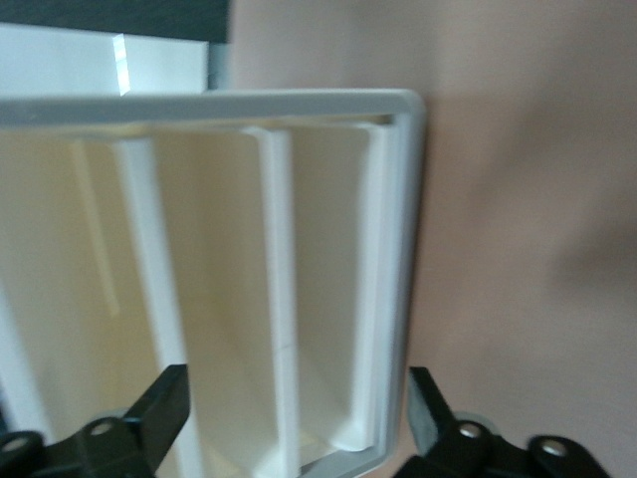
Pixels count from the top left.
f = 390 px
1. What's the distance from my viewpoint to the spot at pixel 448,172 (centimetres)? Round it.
About 22 centimetres from the camera.
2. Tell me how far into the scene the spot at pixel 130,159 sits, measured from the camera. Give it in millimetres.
167 millimetres.
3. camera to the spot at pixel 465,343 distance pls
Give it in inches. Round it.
Around 9 inches.
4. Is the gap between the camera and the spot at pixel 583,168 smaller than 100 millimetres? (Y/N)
N
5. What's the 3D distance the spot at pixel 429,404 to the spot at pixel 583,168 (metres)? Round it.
Roughly 0.11 metres.
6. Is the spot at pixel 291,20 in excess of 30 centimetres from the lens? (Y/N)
Y
